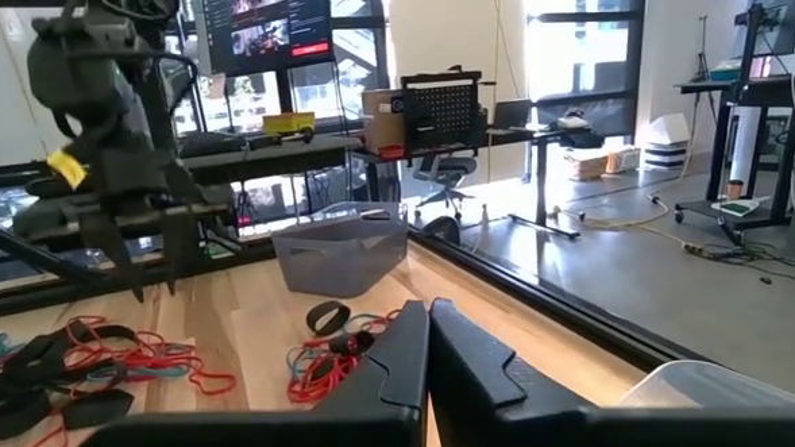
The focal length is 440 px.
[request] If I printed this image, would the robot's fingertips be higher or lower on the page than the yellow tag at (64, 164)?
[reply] In the image, the robot's fingertips appear lower than the yellow tag at (64, 164).
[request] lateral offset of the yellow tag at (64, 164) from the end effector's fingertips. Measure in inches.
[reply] Centering the tool tip on the yellow tag at (64, 164) calls for a sideways translation of 11.3 in left.
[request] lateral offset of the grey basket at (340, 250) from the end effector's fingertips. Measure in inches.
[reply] Centering the tool tip on the grey basket at (340, 250) calls for a sideways translation of 2.8 in left.
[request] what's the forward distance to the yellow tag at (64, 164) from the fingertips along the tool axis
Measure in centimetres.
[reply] In the gripper's forward direction, the gap from the tips to the yellow tag at (64, 164) measures 27.1 cm.
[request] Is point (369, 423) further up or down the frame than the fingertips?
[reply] Point (369, 423) is further down in the frame.
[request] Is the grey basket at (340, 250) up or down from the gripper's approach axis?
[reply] In gripper coordinates, the vertical direction toward the grey basket at (340, 250) is down.
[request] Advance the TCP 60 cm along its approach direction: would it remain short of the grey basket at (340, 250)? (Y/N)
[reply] N
